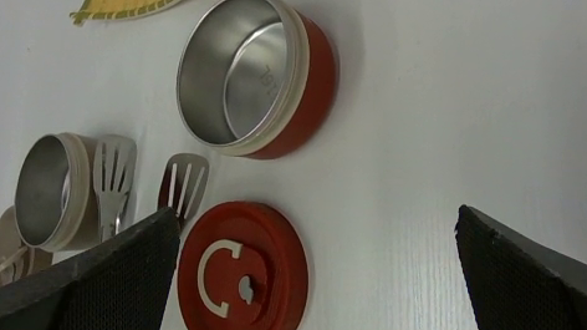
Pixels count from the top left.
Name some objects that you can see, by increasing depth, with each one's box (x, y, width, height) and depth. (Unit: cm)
1. slotted spatula: [158, 153, 52, 76], 42.7 cm
2. slotted spatula: [93, 136, 44, 106], 47.3 cm

